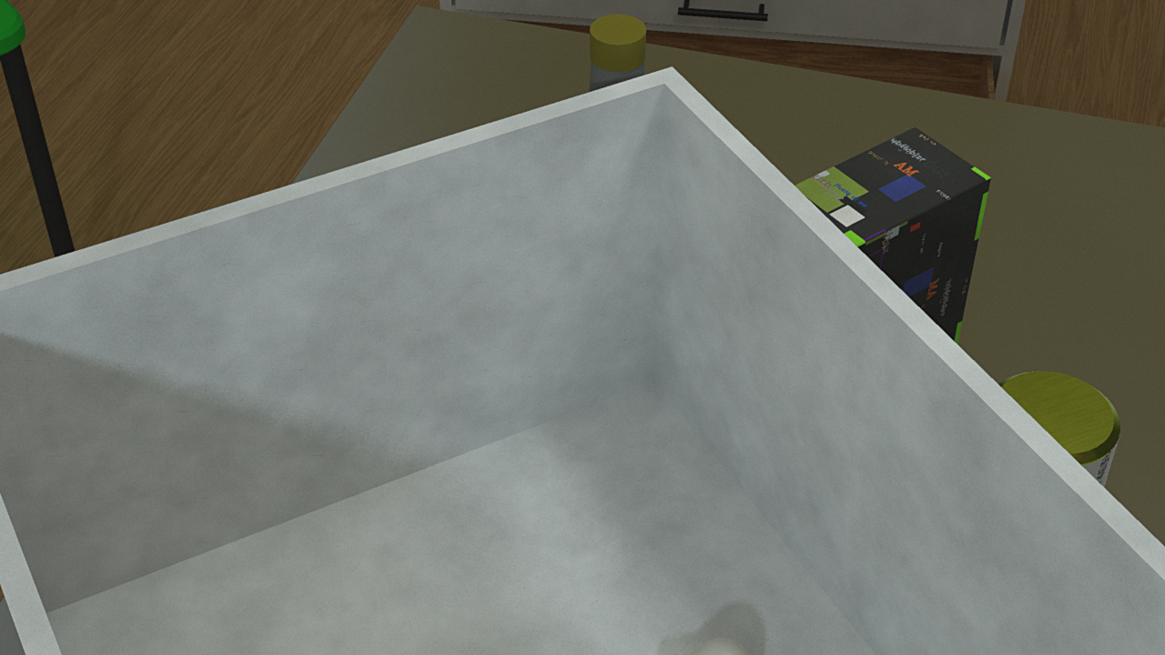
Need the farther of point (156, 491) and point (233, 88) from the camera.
Point (233, 88)
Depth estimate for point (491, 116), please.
1.24 metres
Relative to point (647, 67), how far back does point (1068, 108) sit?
1.42 metres
